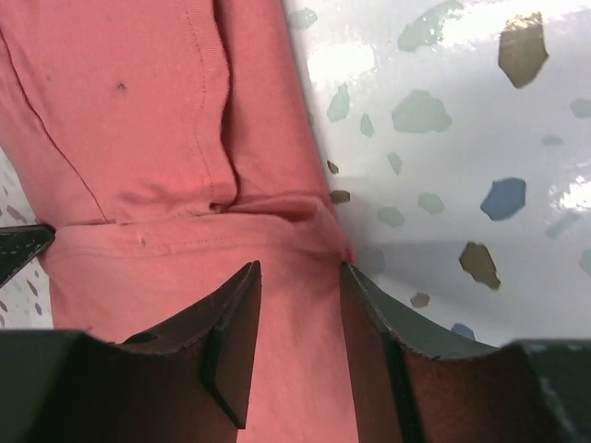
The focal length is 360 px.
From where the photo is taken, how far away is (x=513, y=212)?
4.71 inches

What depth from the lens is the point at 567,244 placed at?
115 mm

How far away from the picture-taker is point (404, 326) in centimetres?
8.2

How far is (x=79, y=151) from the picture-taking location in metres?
0.222

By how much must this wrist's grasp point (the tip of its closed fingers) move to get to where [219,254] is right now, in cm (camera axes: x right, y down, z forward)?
(-4.1, -0.4, 3.4)

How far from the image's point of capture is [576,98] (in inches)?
4.01

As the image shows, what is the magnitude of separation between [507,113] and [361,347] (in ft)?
0.275

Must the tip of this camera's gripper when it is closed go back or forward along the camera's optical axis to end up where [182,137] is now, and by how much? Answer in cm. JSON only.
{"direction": "forward", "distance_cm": 2.5}

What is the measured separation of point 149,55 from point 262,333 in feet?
0.476

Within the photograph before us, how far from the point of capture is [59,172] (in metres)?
0.240

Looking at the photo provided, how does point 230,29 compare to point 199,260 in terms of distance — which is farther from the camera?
point 199,260

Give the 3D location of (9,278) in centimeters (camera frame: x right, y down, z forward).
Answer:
(-21.4, 3.7, 26.2)

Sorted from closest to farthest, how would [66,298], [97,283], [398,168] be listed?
[398,168], [97,283], [66,298]

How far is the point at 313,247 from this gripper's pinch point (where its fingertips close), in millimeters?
13

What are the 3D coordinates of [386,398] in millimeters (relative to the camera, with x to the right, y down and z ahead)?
(16, 32, 67)

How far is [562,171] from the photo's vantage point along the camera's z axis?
109 mm

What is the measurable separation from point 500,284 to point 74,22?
23.7 centimetres

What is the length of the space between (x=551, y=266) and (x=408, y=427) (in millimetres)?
89

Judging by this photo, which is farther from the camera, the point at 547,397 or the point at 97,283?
the point at 97,283

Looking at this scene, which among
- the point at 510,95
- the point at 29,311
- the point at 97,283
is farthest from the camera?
the point at 29,311

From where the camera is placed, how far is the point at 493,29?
0.347 feet

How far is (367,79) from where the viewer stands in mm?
129

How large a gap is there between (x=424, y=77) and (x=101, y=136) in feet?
0.587

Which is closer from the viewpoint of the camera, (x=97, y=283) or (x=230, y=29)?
(x=230, y=29)

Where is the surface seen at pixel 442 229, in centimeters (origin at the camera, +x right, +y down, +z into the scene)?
(5.1, 0.1, 13.3)

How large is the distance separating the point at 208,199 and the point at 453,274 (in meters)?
0.114

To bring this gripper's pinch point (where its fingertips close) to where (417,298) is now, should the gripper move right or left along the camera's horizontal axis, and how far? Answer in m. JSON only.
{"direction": "right", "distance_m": 0.048}
